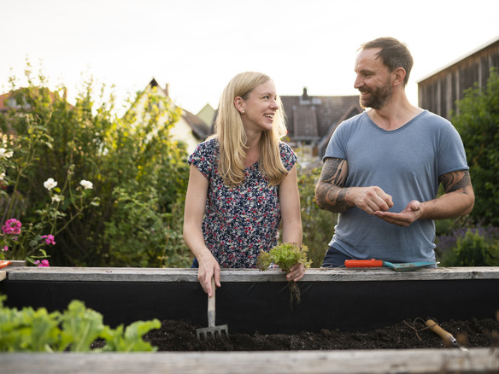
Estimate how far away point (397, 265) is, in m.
1.908
